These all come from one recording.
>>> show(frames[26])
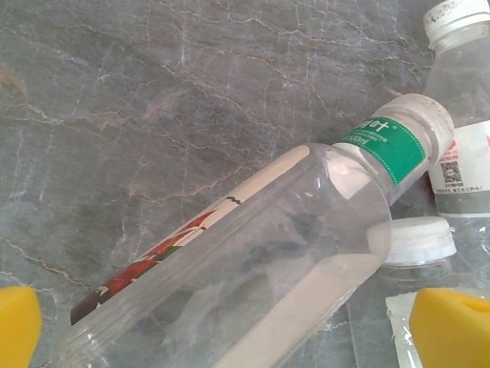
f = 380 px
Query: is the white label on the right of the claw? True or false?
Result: true
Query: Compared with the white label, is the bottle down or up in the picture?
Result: up
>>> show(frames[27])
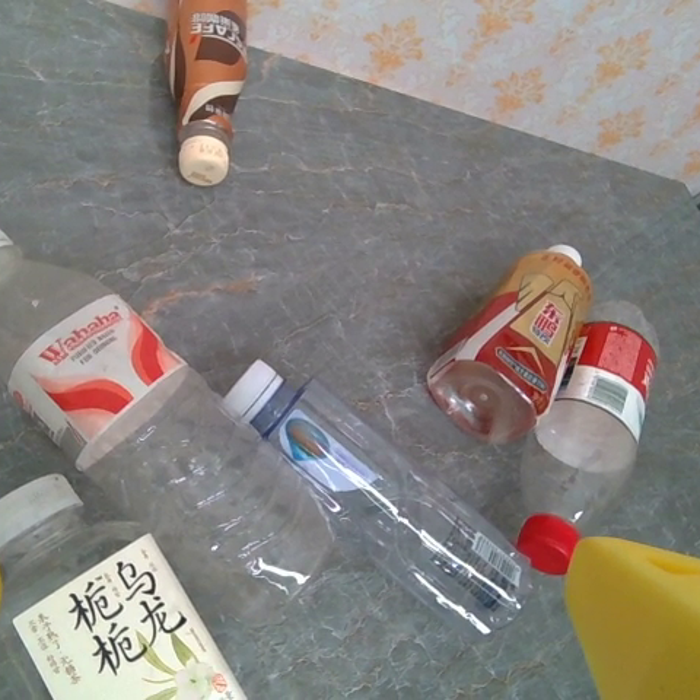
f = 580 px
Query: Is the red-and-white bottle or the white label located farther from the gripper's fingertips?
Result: the red-and-white bottle
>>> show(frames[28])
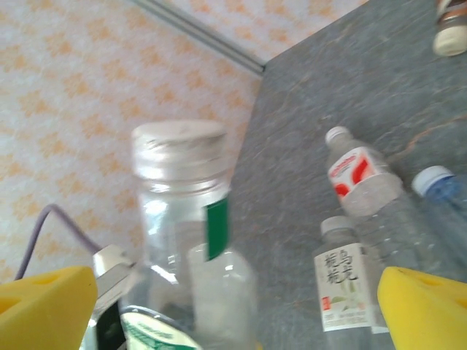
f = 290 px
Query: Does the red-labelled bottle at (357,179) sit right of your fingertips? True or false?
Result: true
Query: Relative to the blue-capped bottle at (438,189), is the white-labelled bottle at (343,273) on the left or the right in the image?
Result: left
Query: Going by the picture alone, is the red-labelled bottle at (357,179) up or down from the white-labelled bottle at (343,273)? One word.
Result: up
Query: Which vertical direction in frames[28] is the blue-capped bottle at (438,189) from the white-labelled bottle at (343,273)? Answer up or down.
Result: up
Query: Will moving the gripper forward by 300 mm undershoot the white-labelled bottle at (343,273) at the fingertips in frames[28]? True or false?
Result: false
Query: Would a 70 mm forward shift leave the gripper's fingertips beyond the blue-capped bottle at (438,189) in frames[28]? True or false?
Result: false
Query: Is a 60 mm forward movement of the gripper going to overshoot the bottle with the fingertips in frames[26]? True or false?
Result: false
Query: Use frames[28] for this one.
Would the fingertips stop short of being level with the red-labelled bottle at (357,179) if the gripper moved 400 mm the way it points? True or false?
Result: false
